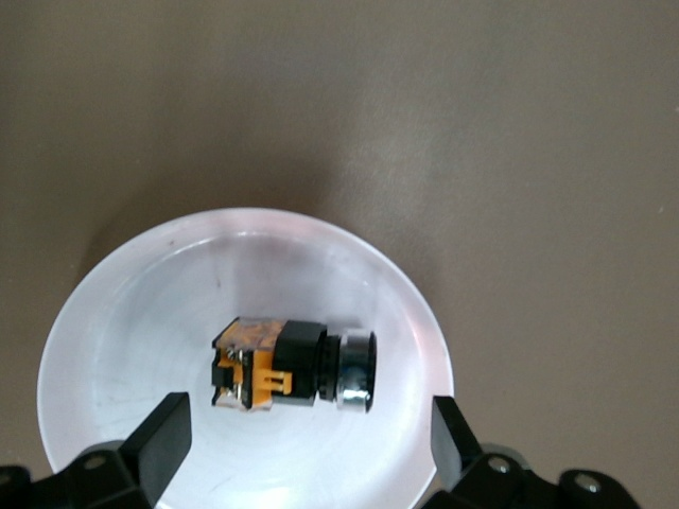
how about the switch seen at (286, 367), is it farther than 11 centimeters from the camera yes
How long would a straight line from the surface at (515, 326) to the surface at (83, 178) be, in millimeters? roughly 214 millimeters
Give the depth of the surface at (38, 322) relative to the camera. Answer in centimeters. About 18.7 centimeters from the camera.
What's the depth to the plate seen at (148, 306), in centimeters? I'd say 18.5 centimeters.
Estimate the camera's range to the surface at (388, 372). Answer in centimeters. Looks like 19.9 centimeters.
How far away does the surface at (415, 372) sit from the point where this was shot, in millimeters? Estimated at 198 millimeters.
